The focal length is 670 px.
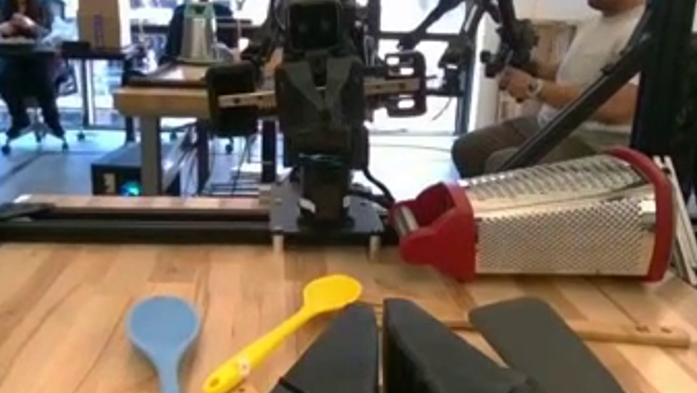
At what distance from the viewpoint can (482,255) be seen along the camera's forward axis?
640 millimetres

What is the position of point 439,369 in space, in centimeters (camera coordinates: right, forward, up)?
(1.1, 7.9, -2.0)

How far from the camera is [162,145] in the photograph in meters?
2.11

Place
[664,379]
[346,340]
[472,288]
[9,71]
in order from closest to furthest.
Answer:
[346,340] → [664,379] → [472,288] → [9,71]

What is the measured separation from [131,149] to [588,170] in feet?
7.64

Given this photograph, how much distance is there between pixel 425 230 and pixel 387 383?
21.53 inches

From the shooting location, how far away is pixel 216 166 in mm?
3192

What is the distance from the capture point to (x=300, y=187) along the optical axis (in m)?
0.82

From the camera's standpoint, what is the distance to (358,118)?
22.62 inches

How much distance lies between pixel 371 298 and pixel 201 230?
23.4cm

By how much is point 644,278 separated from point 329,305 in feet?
1.02

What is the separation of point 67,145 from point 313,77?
424.3 centimetres

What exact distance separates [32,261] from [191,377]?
0.29 metres

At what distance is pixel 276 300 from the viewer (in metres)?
0.60

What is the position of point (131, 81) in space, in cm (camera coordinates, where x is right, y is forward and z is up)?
(-65.2, 199.1, 34.3)

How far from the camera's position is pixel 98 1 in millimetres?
3471

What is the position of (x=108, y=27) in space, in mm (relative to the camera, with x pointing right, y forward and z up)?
(-1267, 3500, 887)

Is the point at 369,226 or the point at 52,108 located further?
the point at 52,108

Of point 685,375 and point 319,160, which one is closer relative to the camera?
point 685,375

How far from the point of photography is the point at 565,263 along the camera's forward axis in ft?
2.12

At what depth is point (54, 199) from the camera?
834 millimetres

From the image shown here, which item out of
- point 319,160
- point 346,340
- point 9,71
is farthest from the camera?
point 9,71

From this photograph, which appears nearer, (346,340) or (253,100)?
(346,340)
